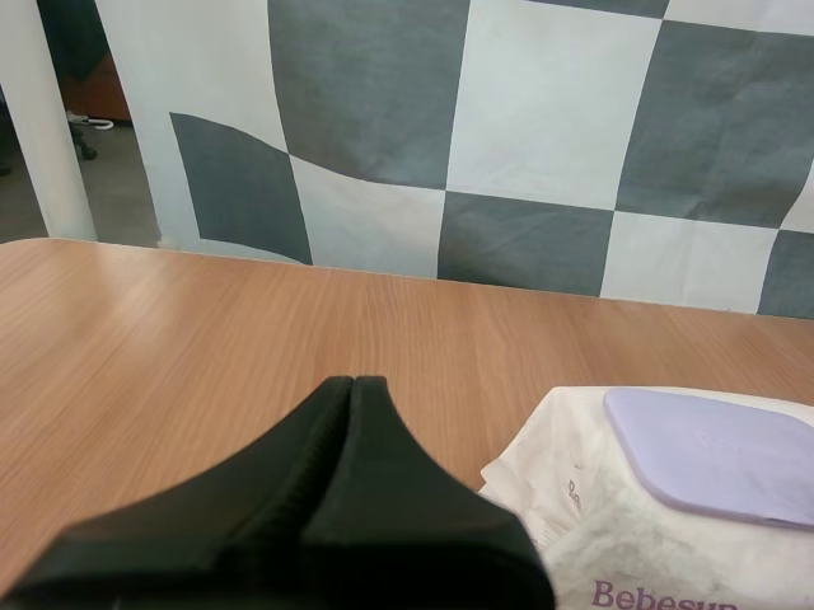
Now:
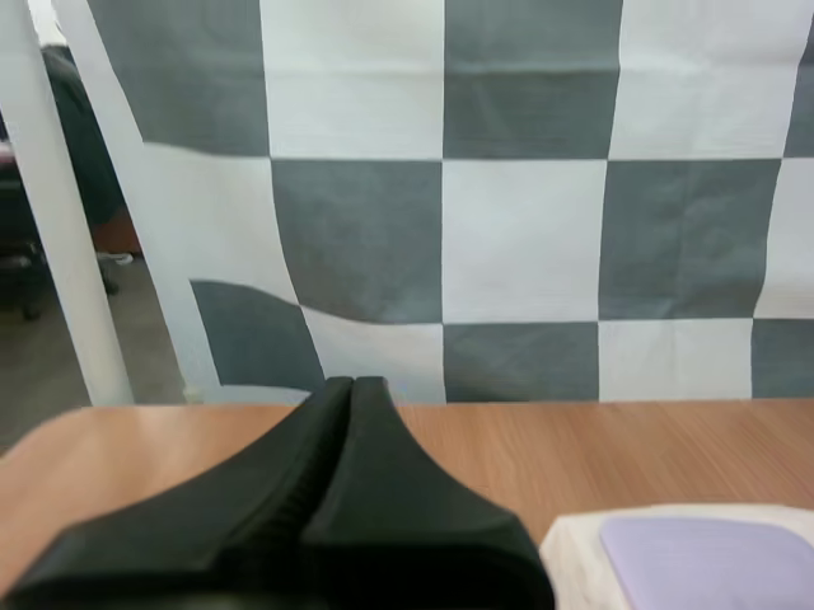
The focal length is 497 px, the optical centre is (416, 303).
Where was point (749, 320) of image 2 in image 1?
[774, 232]
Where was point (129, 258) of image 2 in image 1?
[110, 124]
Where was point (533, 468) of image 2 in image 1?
[524, 350]
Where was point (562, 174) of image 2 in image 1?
[607, 31]
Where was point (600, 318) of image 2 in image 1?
[617, 208]
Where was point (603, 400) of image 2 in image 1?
[604, 297]
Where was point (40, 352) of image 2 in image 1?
[11, 210]
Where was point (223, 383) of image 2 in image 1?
[203, 236]
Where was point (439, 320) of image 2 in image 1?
[442, 187]
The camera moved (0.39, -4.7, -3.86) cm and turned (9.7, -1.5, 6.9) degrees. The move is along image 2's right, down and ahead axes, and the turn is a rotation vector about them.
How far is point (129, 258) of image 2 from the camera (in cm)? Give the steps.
In image 1: (110, 124)
Lens distortion: small
With the camera's turn undone = (110, 124) rotated by (-9.7, 1.5, -6.9) degrees = (126, 251)
Parallax in y = 251 - 258 = -7 px, too small to triangulate
Depth ≈ 303.4 cm
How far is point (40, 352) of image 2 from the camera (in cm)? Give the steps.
In image 1: (11, 210)
Lens distortion: small
With the camera's turn undone = (11, 210) rotated by (-9.7, 1.5, -6.9) degrees = (33, 343)
Parallax in y = 343 - 352 = -9 px, too small to triangulate
Depth ≈ 201.9 cm
